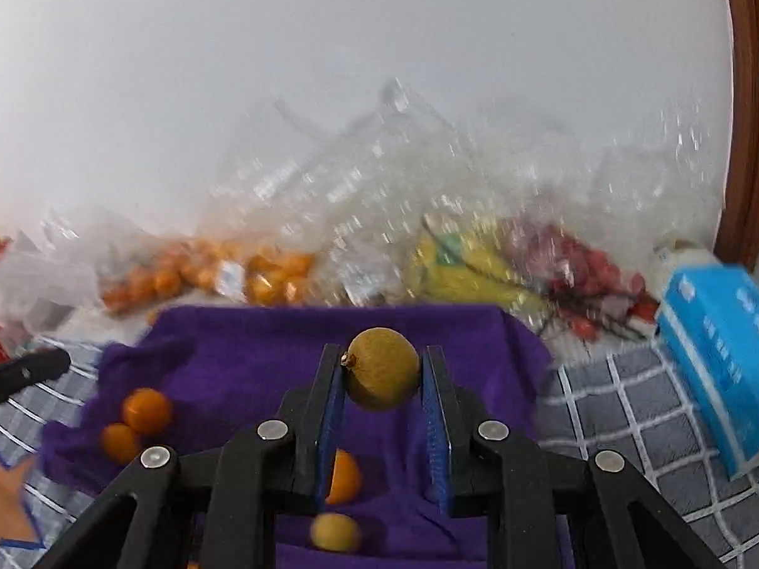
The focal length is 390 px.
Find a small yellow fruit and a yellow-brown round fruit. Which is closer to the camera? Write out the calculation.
Small yellow fruit: at (336, 532), depth ≈ 16.6 cm
Yellow-brown round fruit: at (382, 376), depth ≈ 11.0 cm
Compare the depths: 11.0 < 16.6
Answer: yellow-brown round fruit
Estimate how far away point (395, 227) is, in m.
0.365
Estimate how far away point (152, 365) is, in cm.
30.6
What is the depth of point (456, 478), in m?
0.067
